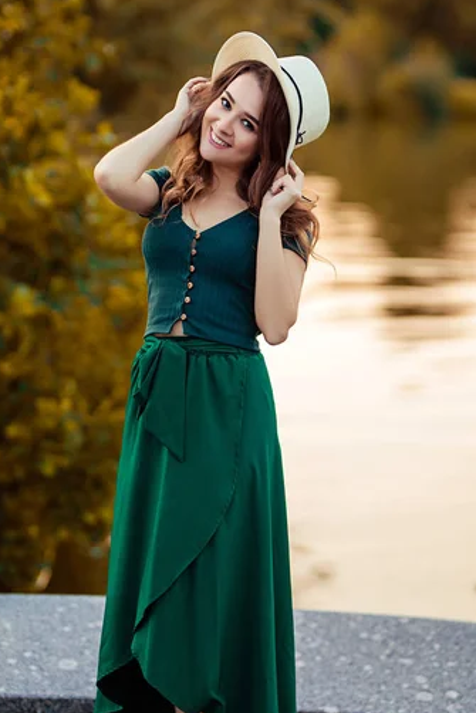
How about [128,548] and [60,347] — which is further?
[60,347]

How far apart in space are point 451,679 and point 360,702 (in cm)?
33

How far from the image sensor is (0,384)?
28.8ft

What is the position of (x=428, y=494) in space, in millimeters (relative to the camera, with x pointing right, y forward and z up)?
(979, 12208, -713)

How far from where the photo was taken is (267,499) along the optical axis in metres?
5.07

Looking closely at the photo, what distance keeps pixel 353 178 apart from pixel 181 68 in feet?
48.8

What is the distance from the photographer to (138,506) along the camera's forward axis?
16.8 ft

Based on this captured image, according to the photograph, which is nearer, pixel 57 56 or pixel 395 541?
pixel 57 56

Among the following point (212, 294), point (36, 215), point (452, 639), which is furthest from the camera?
point (36, 215)

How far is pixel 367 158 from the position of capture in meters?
54.0

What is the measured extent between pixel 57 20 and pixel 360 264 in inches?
612

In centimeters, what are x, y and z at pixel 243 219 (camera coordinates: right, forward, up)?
(1, 508, 29)

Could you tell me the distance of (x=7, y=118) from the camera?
8.66 meters

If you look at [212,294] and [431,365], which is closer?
[212,294]

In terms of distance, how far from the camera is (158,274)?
5.16 m

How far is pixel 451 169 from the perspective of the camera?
159 feet

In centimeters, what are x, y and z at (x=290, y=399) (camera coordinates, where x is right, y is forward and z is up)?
(34, 1532, -28)

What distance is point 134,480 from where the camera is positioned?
201 inches

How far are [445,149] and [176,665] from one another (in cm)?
5682

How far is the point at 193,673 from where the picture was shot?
16.5 feet

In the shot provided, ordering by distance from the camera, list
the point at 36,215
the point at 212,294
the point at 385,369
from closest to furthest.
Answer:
the point at 212,294 → the point at 36,215 → the point at 385,369

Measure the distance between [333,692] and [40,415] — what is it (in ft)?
8.58

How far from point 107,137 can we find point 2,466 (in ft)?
4.81
